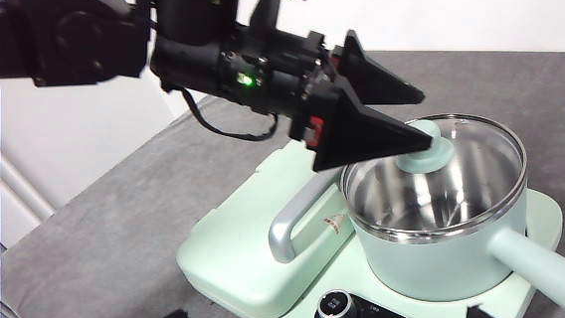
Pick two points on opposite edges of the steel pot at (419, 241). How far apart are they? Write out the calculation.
Actual size ~ 13.7 cm
Edges: (389, 286), (525, 204)
Apparent size = sqrt((525 - 389)**2 + (286 - 204)**2) = 159 px
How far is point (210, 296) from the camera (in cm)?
50.2
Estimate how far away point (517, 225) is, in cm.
35.9
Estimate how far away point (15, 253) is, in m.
0.788
